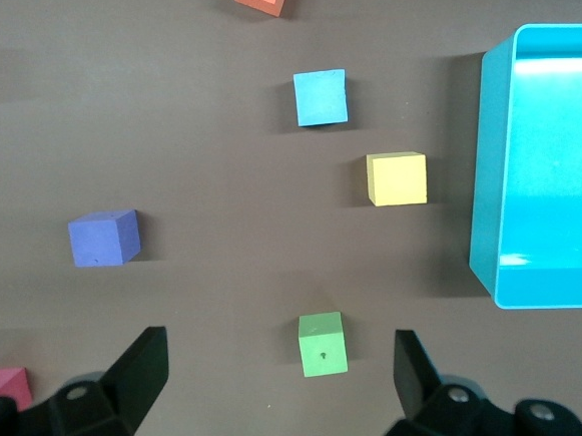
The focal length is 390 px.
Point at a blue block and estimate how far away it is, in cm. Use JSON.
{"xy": [103, 238], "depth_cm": 48.8}
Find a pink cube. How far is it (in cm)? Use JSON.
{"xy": [8, 381], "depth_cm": 55.2}
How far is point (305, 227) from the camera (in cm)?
54.7
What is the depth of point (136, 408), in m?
0.123
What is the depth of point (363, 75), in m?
0.510
